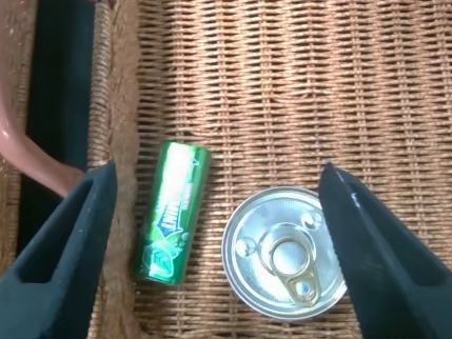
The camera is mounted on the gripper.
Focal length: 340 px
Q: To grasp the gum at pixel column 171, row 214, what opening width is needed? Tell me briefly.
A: I'd put it at 2.9 cm.
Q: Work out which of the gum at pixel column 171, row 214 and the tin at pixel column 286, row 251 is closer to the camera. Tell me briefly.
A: Going with the tin.
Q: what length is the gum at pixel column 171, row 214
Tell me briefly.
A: Best guess, 8.3 cm.
